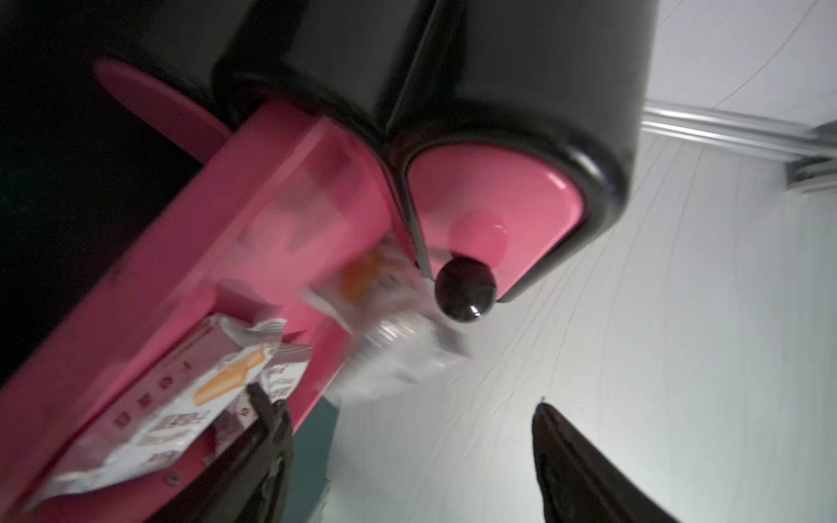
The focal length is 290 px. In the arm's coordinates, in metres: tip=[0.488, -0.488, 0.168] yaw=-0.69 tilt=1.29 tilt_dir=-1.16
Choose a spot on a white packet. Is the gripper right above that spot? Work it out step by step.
White packet: at (144, 431)
Going straight down, the gripper lands at: (203, 338)
Offset right in the image: about -0.031 m
Offset up in the image: about -0.009 m
Image right, in the arm's axes = (cos(yaw), sin(yaw)) = (cos(-0.69), sin(-0.69)) = (0.771, -0.637)
Image up, in the arm's axes = (-sin(yaw), cos(yaw)) = (0.637, 0.771)
Move = offset right * image right + offset up * image up = -0.031 * (0.771, -0.637) + (-0.009) * (0.637, 0.771) = (-0.030, 0.013) m
Goal = tip + move = (0.488, -0.488) + (-0.030, 0.013) = (0.458, -0.475) m
Length of the move = sqrt((-0.030)^2 + 0.013^2) = 0.033 m
Lined up (within 0.02 m)? 0.033 >= 0.02, so no
